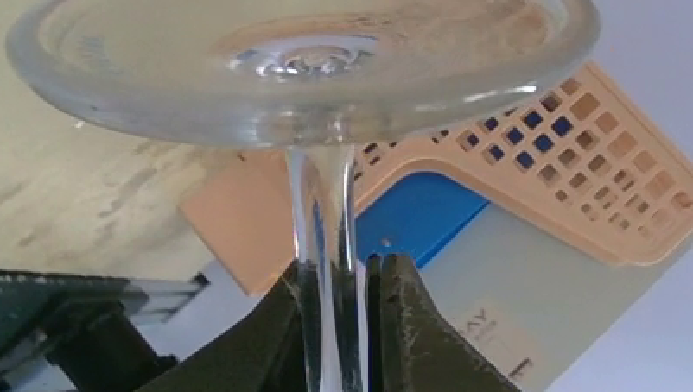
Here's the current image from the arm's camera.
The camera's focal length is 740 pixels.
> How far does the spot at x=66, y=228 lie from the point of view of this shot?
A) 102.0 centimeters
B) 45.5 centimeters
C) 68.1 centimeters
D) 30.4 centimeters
B
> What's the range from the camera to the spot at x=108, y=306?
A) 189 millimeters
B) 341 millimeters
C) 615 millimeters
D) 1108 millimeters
C
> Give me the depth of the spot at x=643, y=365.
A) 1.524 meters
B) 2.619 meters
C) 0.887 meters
C
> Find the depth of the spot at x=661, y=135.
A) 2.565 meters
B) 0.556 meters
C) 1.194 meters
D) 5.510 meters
B
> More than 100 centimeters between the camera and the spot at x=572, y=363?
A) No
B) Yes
A
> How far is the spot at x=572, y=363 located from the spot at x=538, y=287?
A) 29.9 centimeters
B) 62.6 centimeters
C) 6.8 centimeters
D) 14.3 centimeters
C
